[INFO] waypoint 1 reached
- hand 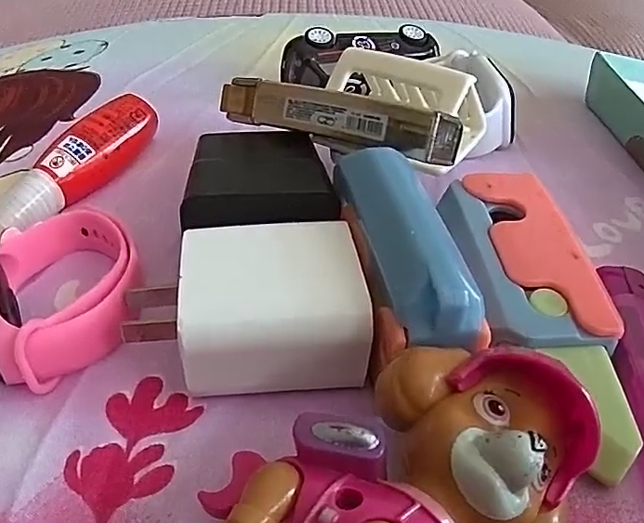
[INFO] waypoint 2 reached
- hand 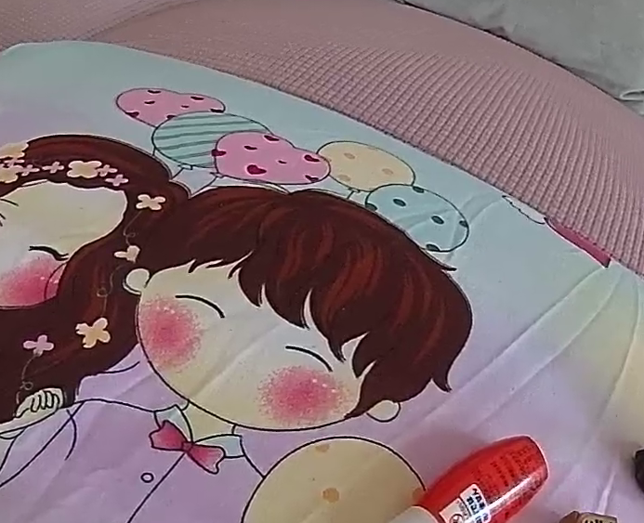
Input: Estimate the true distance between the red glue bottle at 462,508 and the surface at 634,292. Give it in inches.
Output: 9.1 in.
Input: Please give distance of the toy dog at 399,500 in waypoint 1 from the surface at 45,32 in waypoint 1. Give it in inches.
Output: 19.8 in.
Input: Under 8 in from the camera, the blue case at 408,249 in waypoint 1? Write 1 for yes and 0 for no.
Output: 1
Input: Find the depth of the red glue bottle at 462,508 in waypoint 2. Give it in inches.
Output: 6.5 in.
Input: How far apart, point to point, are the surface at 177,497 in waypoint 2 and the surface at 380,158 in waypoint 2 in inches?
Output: 9.8 in.
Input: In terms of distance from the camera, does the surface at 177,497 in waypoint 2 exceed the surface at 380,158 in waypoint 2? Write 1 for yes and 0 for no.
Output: 0
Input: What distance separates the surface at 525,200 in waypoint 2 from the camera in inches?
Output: 15.4 in.
